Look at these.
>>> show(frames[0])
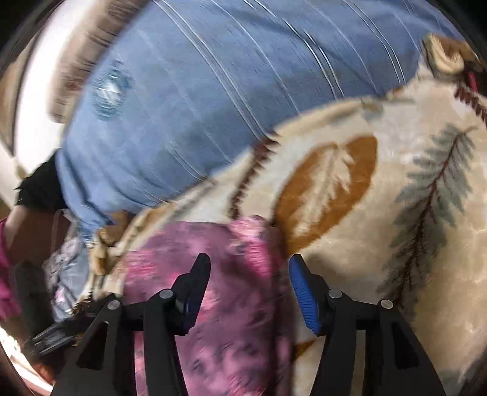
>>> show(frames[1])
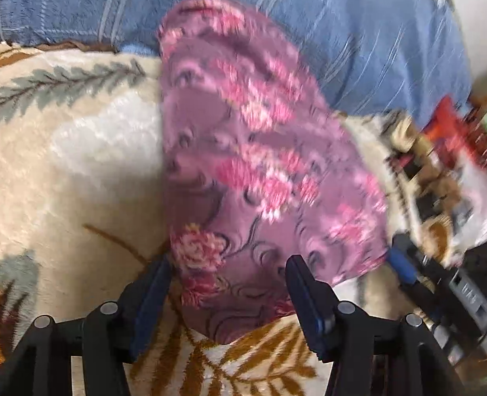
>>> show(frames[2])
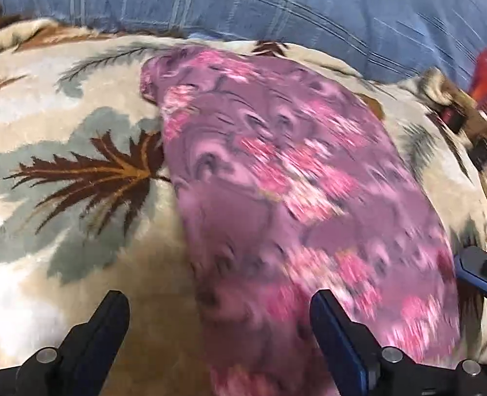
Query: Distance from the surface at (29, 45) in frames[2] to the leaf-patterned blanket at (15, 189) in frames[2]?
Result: 229 mm
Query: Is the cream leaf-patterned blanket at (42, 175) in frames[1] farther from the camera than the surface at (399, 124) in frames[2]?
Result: Nope
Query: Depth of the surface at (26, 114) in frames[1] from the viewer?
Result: 114 mm
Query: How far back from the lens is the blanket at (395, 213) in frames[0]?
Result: 109 mm
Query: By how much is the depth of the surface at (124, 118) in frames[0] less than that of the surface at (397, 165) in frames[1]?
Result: 150 mm
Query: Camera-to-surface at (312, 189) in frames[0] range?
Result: 181 mm
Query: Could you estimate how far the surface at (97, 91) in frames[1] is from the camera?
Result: 157 mm
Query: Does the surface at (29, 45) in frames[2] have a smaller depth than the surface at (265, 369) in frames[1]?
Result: Nope
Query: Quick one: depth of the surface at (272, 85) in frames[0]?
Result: 240 mm
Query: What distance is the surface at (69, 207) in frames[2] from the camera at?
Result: 170 mm
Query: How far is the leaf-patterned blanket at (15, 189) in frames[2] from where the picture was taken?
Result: 162 mm
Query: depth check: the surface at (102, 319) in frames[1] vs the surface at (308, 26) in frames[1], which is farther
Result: The surface at (308, 26) in frames[1]
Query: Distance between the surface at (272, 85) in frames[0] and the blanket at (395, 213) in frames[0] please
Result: 244 mm
